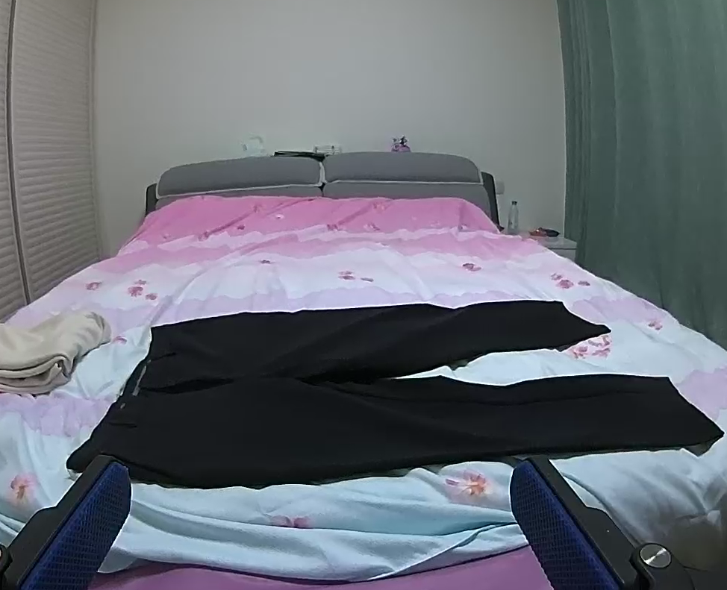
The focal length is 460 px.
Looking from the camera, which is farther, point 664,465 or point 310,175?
point 310,175

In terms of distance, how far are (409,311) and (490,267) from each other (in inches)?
17.97

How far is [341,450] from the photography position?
0.51 m

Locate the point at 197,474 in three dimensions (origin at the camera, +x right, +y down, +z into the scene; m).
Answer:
(-0.184, 0.199, 0.463)

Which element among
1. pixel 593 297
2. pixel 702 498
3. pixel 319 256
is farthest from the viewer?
pixel 319 256

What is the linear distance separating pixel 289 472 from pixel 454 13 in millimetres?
2838

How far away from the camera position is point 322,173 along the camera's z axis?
2.43 metres

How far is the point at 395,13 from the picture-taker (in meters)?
2.42

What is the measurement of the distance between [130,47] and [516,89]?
240.0 centimetres

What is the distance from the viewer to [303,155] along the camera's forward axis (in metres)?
2.44

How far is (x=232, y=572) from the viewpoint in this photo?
1.151 feet

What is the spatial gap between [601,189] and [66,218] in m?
2.90

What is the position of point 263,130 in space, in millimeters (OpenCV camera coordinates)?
(-565, -975, 2540)

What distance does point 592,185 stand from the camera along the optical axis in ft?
7.62

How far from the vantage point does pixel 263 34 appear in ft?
7.84

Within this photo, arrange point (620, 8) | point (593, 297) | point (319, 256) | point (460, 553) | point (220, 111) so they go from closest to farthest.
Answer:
point (460, 553), point (593, 297), point (319, 256), point (620, 8), point (220, 111)

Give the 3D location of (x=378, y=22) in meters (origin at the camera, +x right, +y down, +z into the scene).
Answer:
(0.120, -1.643, 2.431)

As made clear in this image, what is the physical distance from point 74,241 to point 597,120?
2969 millimetres

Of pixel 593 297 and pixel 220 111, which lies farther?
pixel 220 111

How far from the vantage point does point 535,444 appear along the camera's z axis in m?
0.53

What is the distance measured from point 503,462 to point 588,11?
267.1cm

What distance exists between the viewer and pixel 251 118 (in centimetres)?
251.4

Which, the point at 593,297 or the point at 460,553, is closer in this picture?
the point at 460,553
